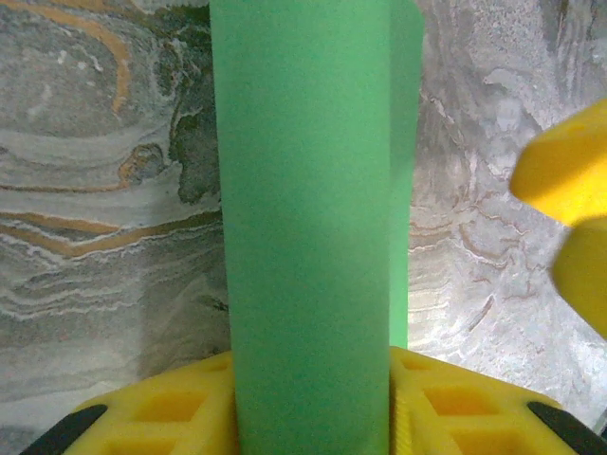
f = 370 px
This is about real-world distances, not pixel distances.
(1) I want to know how far point (203, 19) is from point (427, 274). Reply in plain English.
Solution: Just about 4.4 in.
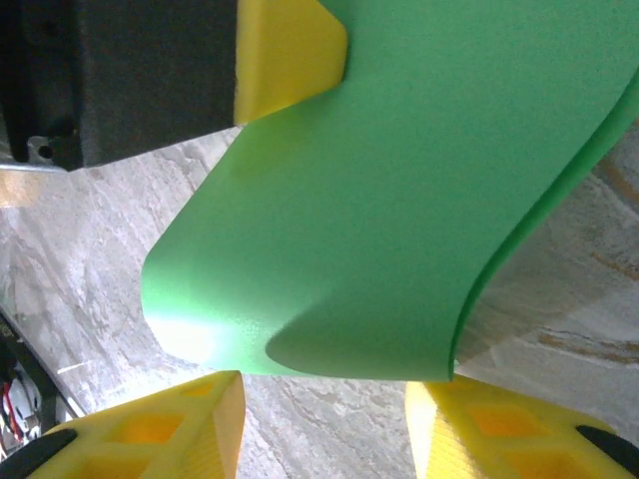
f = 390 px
(2) I want to know how far point (378, 111) is from point (351, 57). Reply in plain English.
Solution: Just about 0.8 in.
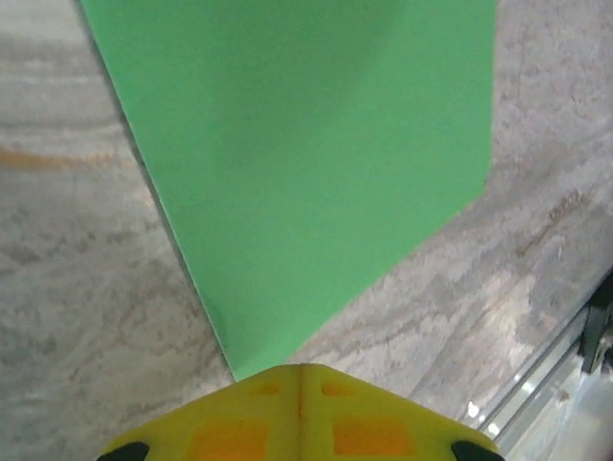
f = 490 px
(3) I want to know how far point (339, 265) is from point (13, 210). Reply in plain English.
Solution: Just about 2.8 in.
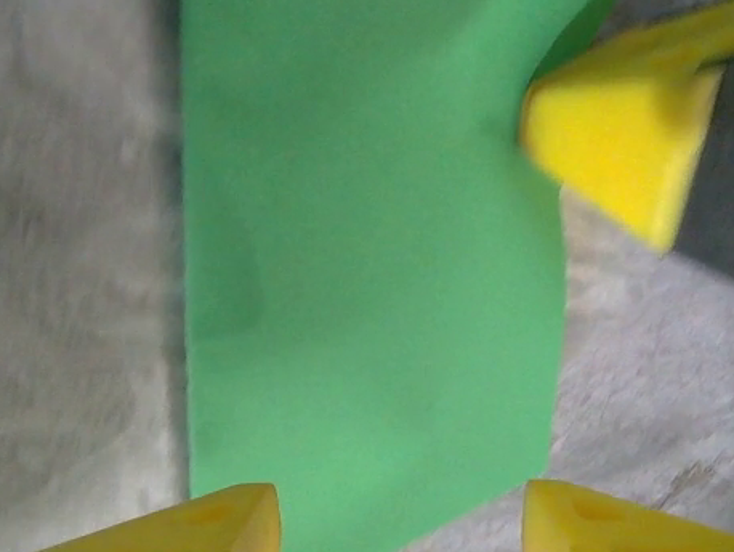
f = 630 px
(4) I want to know how far point (80, 16) is from point (637, 82). Reply in plain English.
Solution: Just about 3.6 in.
